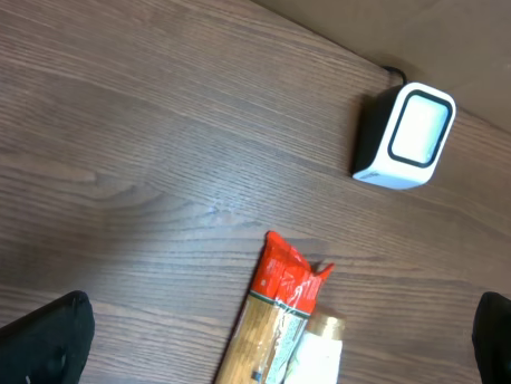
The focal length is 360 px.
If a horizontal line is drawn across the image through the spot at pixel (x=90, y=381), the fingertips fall above it.
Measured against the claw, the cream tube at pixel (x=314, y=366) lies right.
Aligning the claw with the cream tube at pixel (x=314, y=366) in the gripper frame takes 42mm to the right and 287mm down.
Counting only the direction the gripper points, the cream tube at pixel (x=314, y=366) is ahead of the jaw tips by 201mm.
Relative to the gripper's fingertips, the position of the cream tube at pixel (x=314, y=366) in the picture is lower.
